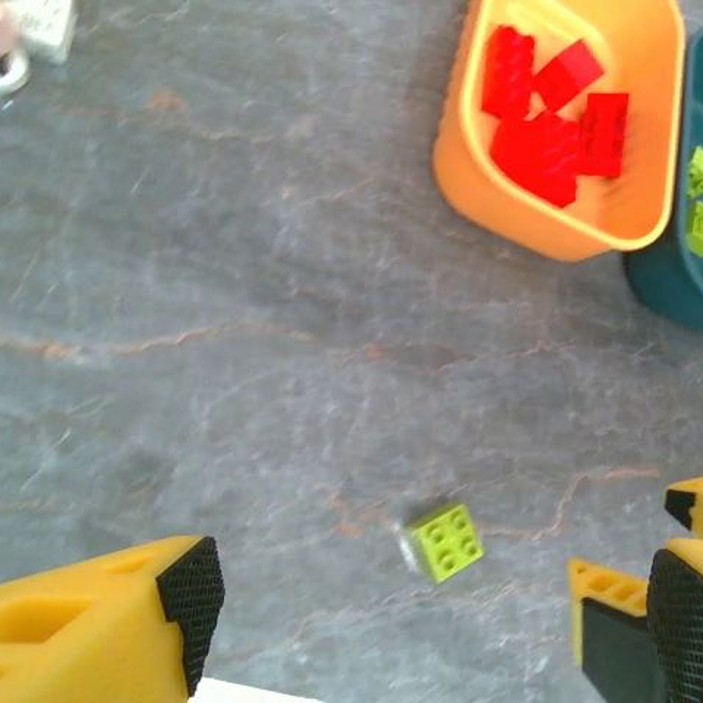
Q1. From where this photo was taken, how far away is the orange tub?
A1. 18.0 inches.

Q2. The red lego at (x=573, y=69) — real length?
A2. 1.8 inches.

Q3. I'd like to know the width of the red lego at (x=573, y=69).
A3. 1.2 inches.

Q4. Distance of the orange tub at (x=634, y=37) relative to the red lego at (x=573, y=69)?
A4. 3.4 inches.

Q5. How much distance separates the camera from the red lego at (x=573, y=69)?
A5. 16.3 inches.

